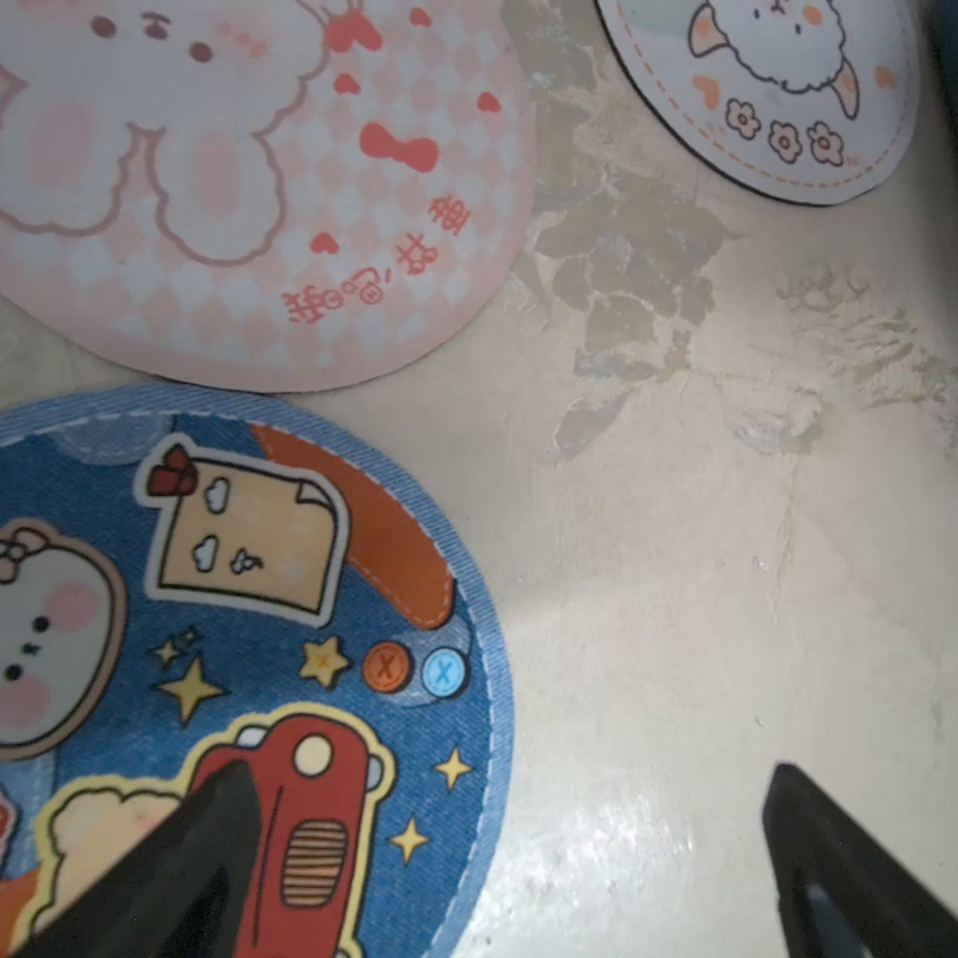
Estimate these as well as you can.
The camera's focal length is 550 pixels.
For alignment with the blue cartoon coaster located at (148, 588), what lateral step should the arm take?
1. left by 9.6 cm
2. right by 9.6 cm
1
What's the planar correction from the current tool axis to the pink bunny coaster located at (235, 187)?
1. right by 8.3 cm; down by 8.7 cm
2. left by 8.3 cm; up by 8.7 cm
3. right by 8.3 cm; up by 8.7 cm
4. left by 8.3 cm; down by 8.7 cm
2
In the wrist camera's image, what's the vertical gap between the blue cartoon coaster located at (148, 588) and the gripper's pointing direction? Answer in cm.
up by 0.2 cm
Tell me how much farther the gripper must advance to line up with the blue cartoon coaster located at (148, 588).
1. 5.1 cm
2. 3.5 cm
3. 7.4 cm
1
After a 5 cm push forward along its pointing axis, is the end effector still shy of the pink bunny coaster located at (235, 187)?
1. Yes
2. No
1
